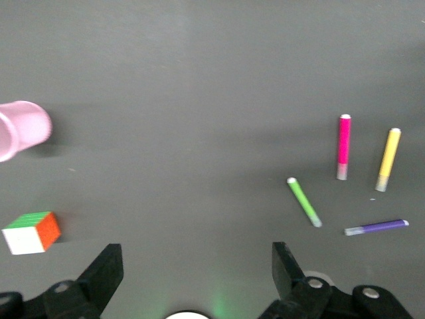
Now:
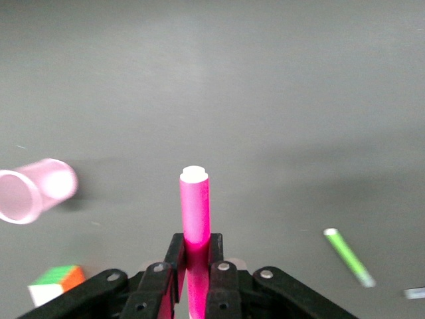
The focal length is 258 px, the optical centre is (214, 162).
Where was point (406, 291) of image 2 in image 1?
[345, 229]
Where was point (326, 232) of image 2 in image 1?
[288, 181]
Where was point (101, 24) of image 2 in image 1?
out of view
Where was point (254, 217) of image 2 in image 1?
[226, 166]
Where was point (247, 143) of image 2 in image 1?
[225, 96]
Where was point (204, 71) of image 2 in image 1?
[189, 22]
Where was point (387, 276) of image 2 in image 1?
[332, 218]
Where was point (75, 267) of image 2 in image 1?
[49, 213]
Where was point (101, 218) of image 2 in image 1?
[78, 165]
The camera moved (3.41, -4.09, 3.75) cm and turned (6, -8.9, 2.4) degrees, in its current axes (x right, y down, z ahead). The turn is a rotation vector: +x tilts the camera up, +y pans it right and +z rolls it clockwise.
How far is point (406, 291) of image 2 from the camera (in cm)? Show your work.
In image 1: (345, 229)
Lens distortion: small
Without the rotation = (345, 229) rotated by (-6, 8.9, -2.4) degrees = (410, 260)
Disparity in y = 260 − 291 = -31 px
Pixels from centre = 260 − 162 = 98 px
Depth = (focal length × move down − pixels from centre × move ahead) / disparity = (258 × (-4.09) − 98 × 3.75) / (-31) = (-1055.22 − 367.5) / (-31) = -1422.72 / (-31) = 45.9 cm
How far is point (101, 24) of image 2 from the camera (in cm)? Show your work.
In image 1: out of view, so can't triangulate
Depth by eye ≈ 42.0 cm
